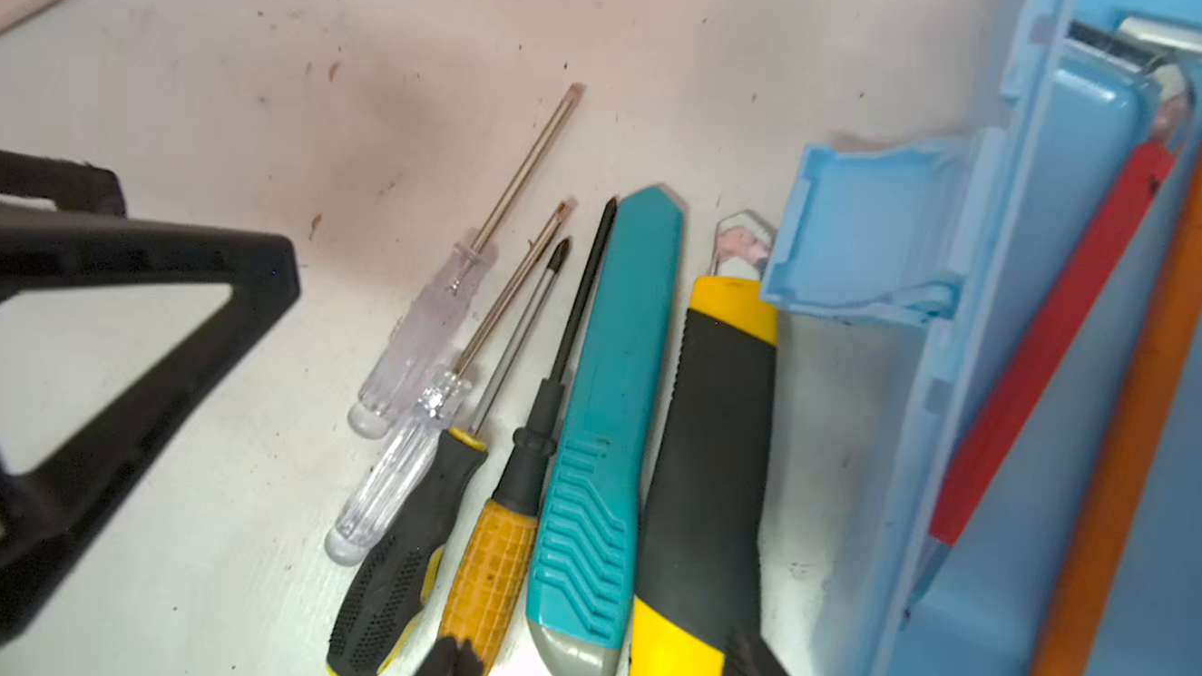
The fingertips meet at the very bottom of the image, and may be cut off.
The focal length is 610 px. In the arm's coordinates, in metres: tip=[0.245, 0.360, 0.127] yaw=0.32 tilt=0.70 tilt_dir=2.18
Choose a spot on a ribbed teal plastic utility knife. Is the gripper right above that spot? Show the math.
Ribbed teal plastic utility knife: at (603, 437)
Spot straight below the gripper: (653, 557)
Offset right in the image ≈ -0.015 m
Offset up in the image ≈ 0.033 m
Image right, in the arm's axes = (cos(yaw), sin(yaw)) = (cos(0.32), sin(0.32)) = (0.949, 0.315)
Image up, in the arm's axes = (-sin(yaw), cos(yaw)) = (-0.315, 0.949)
Move = offset right × image right + offset up × image up = -0.015 × (0.949, 0.315) + 0.033 × (-0.315, 0.949) = (-0.025, 0.027) m
New position = tip + move = (0.245, 0.360) + (-0.025, 0.027) = (0.220, 0.387) m
Distance to move = √((-0.025)² + 0.027²) = 0.037 m
Lined up (within 0.02 m)? 0.037 ≥ 0.02, so no
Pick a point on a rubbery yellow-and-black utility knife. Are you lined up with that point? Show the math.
Rubbery yellow-and-black utility knife: at (710, 483)
Spot straight below the gripper: (653, 557)
Offset right in the image ≈ 0.018 m
Offset up in the image ≈ 0.020 m
Image right, in the arm's axes = (cos(yaw), sin(yaw)) = (cos(0.32), sin(0.32)) = (0.949, 0.315)
Image up, in the arm's axes = (-sin(yaw), cos(yaw)) = (-0.315, 0.949)
Move = offset right × image right + offset up × image up = 0.018 × (0.949, 0.315) + 0.020 × (-0.315, 0.949) = (0.011, 0.025) m
New position = tip + move = (0.245, 0.360) + (0.011, 0.025) = (0.256, 0.385) m
Distance to move = √(0.011² + 0.025²) = 0.027 m
Lined up (within 0.02 m)? 0.027 ≥ 0.02, so no
